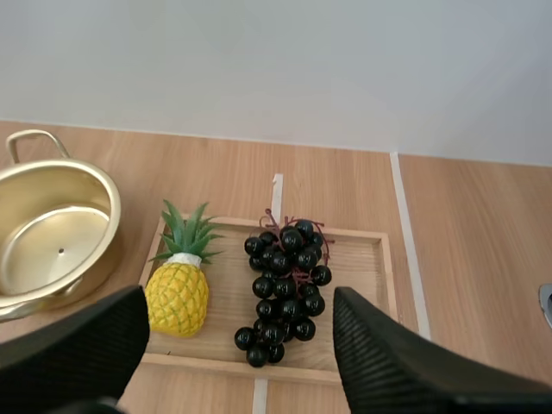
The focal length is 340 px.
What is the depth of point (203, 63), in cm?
38.8
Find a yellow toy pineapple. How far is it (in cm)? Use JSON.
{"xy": [177, 289], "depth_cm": 29.2}
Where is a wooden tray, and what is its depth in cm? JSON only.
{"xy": [359, 263], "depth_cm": 37.6}
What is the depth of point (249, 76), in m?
0.40
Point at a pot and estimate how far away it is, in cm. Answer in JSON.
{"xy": [60, 204], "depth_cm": 38.7}
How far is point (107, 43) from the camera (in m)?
0.37
